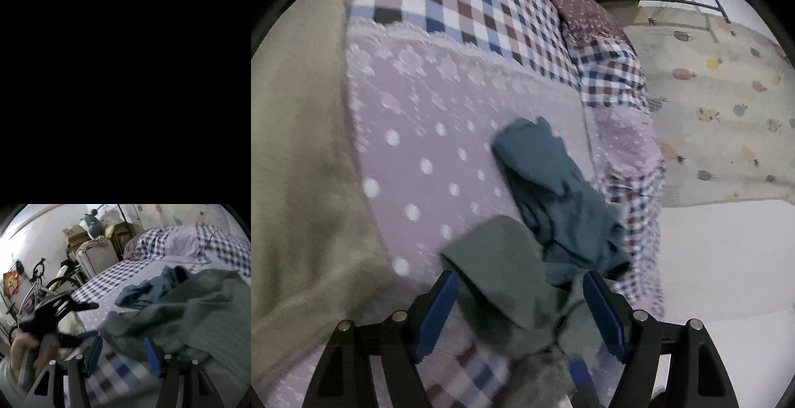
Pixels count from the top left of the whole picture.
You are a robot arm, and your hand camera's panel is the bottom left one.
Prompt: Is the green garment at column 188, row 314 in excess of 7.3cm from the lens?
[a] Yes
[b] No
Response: [a] Yes

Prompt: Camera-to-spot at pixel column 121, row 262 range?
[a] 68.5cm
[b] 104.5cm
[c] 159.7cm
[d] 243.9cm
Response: [a] 68.5cm

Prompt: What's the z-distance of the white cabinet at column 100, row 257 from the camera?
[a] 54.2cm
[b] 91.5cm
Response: [b] 91.5cm

